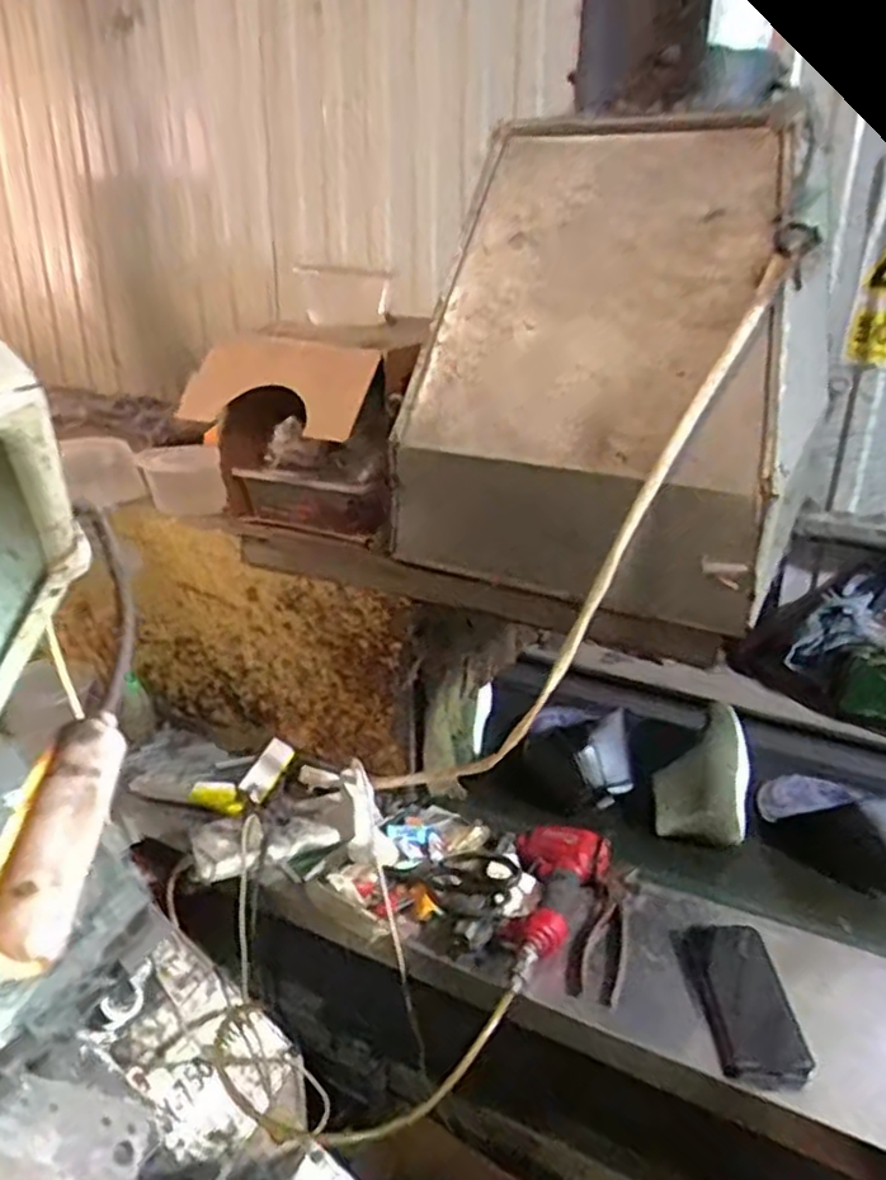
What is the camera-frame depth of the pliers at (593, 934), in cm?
95.6
